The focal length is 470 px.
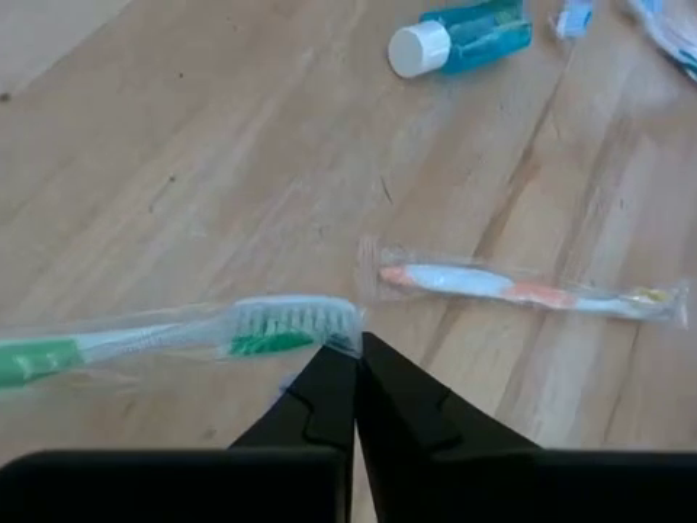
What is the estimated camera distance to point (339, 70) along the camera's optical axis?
222 millimetres

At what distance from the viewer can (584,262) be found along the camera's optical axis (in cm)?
27.8

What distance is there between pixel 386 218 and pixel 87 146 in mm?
127

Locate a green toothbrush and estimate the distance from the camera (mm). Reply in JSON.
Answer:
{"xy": [28, 362], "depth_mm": 139}

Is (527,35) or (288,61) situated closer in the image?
(288,61)

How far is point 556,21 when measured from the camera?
1.009 feet

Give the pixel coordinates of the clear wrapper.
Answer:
(344, 333)

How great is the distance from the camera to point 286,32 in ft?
0.697

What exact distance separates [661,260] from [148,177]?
0.309 m

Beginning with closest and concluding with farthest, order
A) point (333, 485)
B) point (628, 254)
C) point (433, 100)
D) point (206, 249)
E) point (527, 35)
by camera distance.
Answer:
point (333, 485) < point (206, 249) < point (433, 100) < point (527, 35) < point (628, 254)

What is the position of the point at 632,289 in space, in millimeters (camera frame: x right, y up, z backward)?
(168, -17, -294)

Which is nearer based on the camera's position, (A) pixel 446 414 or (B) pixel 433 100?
(A) pixel 446 414

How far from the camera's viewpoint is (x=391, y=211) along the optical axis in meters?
0.220

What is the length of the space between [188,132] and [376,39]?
11.3 cm

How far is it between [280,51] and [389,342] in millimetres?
138

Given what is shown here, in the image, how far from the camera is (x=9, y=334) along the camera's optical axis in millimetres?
138

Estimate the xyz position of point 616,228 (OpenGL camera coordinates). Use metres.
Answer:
(0.161, 0.020, -0.299)

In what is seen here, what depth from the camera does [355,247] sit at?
20.7cm

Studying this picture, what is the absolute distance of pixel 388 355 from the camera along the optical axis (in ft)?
0.304
